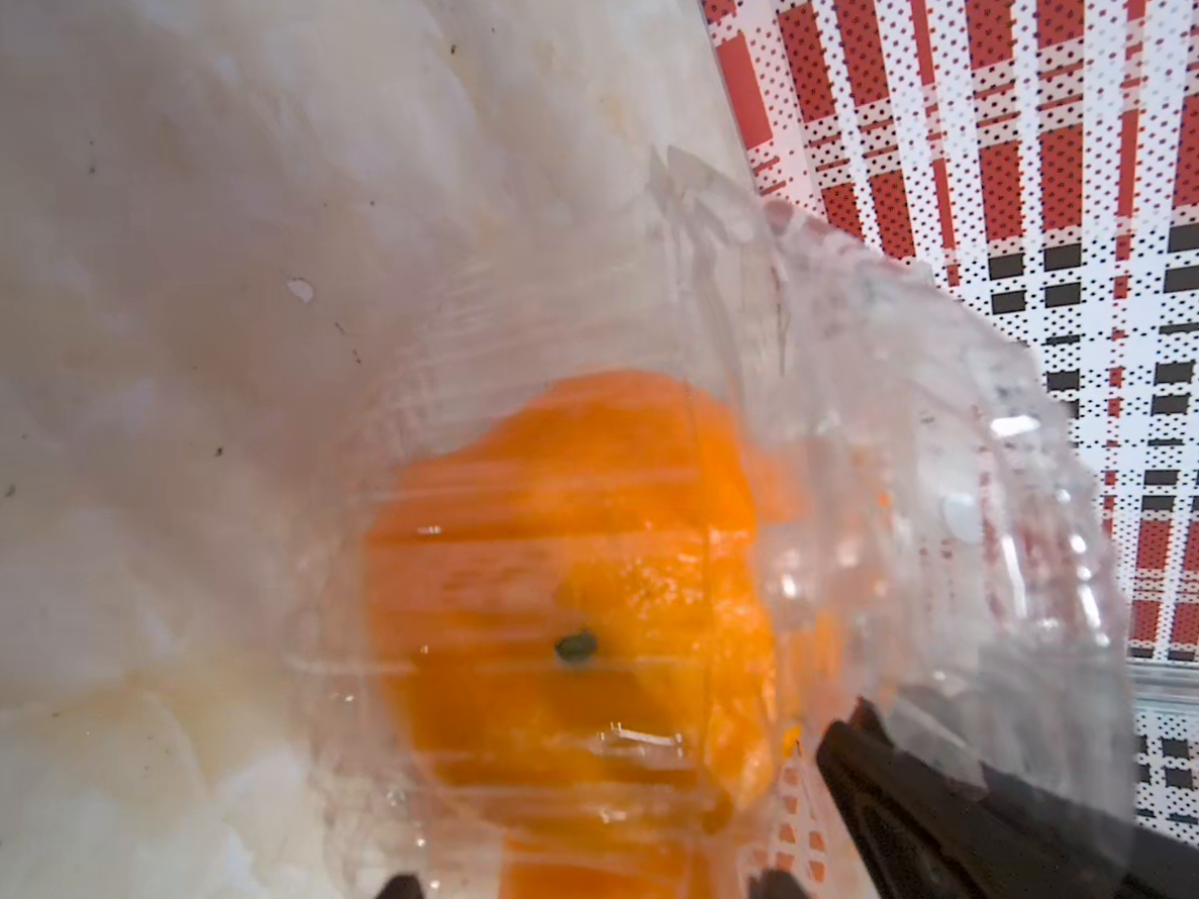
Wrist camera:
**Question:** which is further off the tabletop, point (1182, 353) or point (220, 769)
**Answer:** point (1182, 353)

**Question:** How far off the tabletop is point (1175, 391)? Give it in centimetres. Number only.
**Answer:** 23.3

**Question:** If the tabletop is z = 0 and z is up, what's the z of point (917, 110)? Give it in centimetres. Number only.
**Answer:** 8.8

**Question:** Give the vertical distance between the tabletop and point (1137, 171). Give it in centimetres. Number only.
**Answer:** 20.1

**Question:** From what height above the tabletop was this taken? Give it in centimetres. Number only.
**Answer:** 15.1

